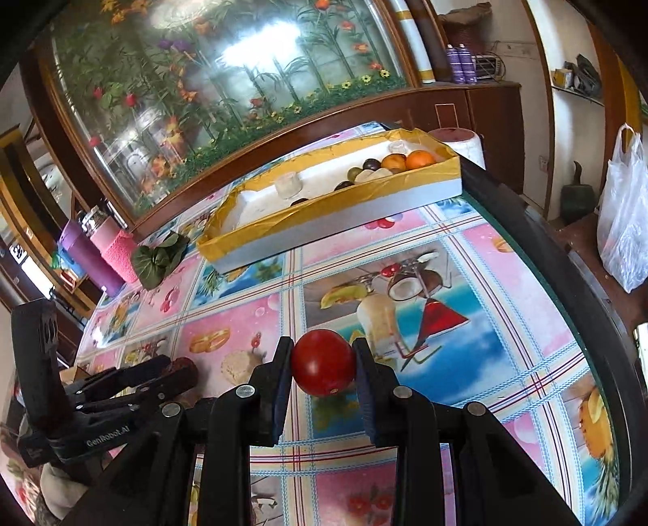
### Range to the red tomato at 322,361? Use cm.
9.8 cm

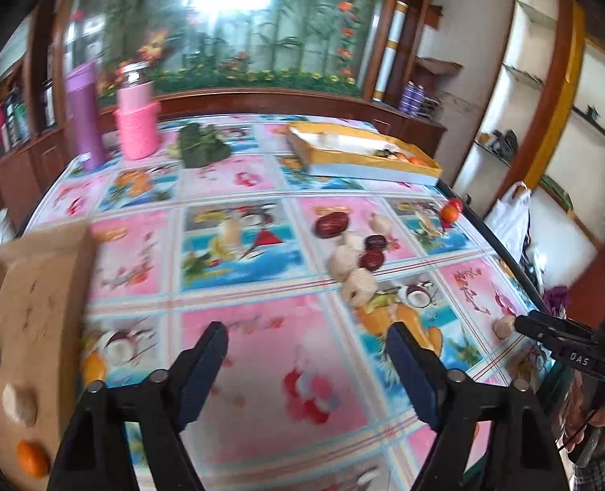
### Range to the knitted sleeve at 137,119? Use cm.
32.3 cm

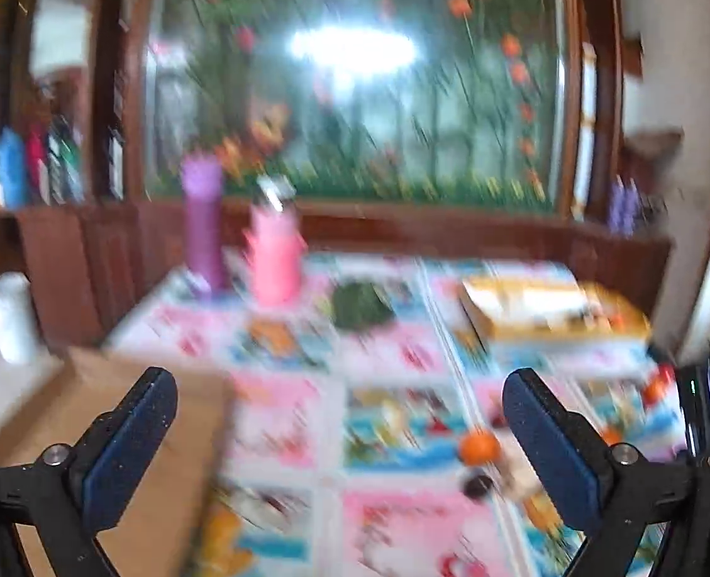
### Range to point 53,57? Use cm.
264.2 cm

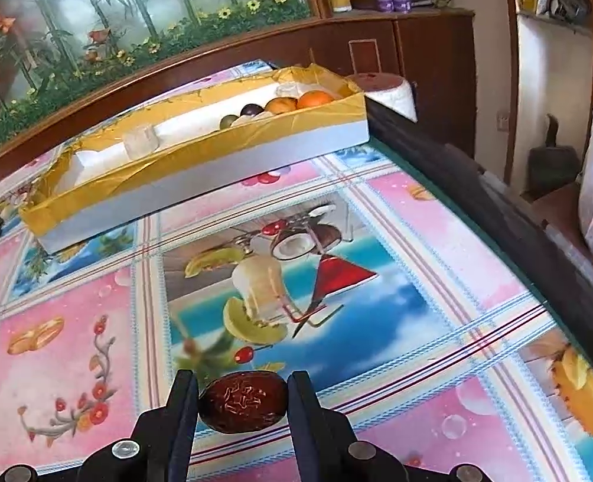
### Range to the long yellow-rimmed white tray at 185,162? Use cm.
25.0 cm

